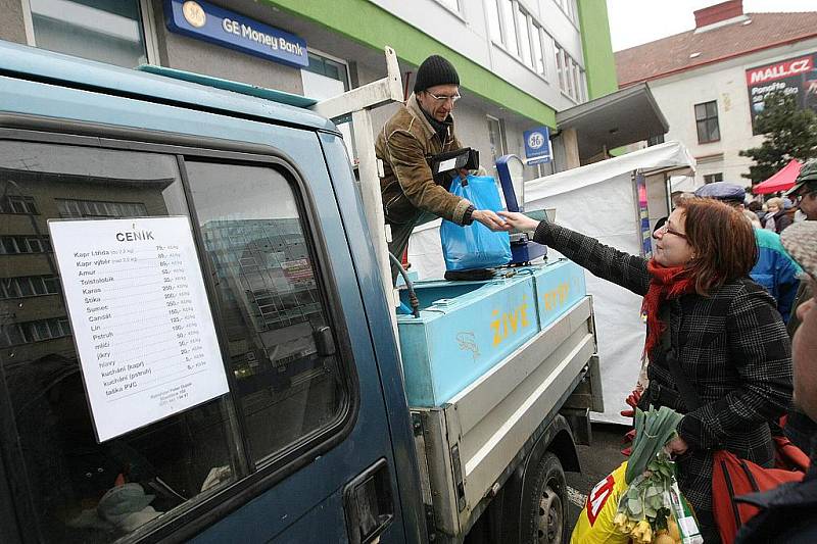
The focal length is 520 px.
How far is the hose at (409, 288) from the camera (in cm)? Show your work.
Edge pixels: (390, 252), (418, 317)
Physical size ≈ 24.0 cm
Apparent size = √((418 − 390)² + (317 − 252)²) = 71 px
Distance from the camera = focal length × physical size ÷ apparent size = 520 × 24.0 ÷ 71 = 175.8 cm
